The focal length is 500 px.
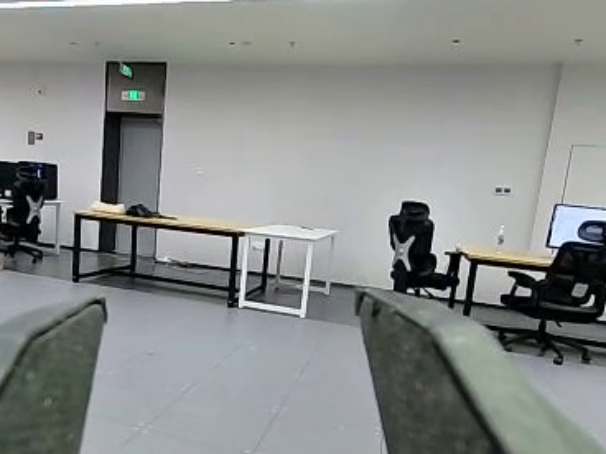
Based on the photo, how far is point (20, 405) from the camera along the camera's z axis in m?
0.063

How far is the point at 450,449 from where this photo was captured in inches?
2.62

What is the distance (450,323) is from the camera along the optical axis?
0.245ft

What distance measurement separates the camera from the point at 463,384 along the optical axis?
65mm

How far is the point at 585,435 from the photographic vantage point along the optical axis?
0.062 metres

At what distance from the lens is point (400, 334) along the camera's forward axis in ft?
0.262

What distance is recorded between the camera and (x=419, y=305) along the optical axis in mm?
84

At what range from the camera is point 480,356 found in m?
0.068
